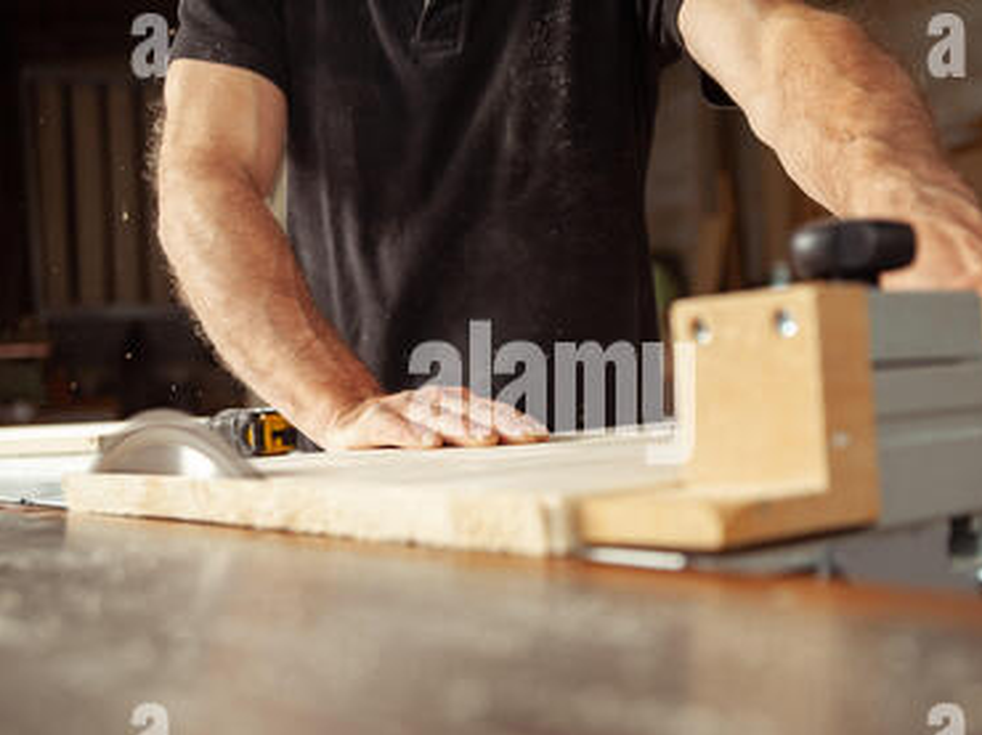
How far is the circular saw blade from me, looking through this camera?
1.48 meters
